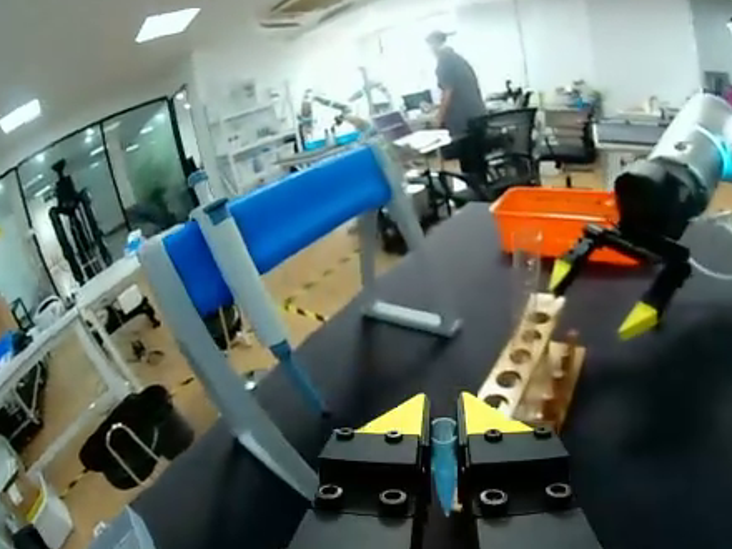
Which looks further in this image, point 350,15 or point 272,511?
point 350,15

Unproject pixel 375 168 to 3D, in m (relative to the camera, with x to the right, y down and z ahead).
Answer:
(0.008, -0.122, 0.398)

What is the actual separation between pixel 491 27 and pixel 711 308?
216.68 inches

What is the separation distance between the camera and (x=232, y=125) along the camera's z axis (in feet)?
13.837

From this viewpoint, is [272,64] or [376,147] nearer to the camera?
[376,147]

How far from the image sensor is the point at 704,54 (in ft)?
7.531

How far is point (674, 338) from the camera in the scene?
0.321 metres

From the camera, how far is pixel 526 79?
422.1cm

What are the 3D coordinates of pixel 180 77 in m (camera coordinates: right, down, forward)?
(-2.903, -2.773, 4.095)

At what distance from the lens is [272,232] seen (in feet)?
0.996

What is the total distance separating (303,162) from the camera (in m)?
3.207

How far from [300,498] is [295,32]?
5711 millimetres

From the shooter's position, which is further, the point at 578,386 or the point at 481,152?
the point at 481,152

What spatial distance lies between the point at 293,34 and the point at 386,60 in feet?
6.082

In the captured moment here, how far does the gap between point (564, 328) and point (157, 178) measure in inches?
237.13

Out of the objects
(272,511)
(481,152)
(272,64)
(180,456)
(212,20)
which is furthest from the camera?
(272,64)

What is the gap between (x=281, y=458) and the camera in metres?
0.276

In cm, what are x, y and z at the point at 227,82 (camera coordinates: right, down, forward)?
(-203.9, -254.3, 407.3)

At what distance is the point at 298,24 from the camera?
397.4cm

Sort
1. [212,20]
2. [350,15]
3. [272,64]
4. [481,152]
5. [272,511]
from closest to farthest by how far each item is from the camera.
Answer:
[272,511], [481,152], [212,20], [350,15], [272,64]

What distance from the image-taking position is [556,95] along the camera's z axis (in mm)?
3384

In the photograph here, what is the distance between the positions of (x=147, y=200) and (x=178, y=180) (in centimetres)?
65.2

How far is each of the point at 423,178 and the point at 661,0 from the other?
4.306m
